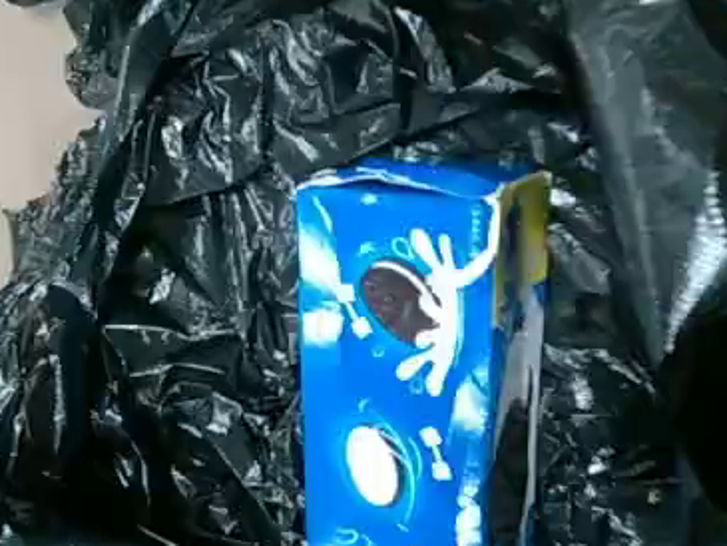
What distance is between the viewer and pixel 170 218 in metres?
0.28

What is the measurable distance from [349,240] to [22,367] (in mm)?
143

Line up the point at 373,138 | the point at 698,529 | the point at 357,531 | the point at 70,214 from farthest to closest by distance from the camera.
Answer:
the point at 70,214 > the point at 373,138 > the point at 357,531 > the point at 698,529

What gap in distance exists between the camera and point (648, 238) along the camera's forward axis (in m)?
0.13

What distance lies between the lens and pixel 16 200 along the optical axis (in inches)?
12.23

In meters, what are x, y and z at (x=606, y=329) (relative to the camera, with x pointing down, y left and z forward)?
(0.017, -0.073, 0.228)

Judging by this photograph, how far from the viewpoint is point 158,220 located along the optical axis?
0.912ft

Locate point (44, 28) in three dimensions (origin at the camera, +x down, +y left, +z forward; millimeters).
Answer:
(-88, 114, 288)

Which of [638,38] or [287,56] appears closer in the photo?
[638,38]

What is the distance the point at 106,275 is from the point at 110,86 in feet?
0.21

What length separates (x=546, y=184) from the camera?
220 mm

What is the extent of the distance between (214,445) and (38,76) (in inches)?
5.93

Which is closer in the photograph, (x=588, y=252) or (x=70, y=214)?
(x=588, y=252)

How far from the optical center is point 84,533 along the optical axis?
282mm

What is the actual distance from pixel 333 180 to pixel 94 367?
0.466 ft

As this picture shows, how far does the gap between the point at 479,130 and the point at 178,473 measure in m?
0.17

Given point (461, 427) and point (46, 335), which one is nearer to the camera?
point (461, 427)

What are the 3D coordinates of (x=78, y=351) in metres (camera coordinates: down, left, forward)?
(0.028, 0.101, 0.280)

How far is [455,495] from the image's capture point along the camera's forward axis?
0.646 ft

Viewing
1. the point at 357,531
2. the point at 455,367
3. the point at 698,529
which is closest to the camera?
the point at 698,529

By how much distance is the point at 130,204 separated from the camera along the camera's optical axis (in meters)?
0.27

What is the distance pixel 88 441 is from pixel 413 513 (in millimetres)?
146

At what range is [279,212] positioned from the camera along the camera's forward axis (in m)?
0.26
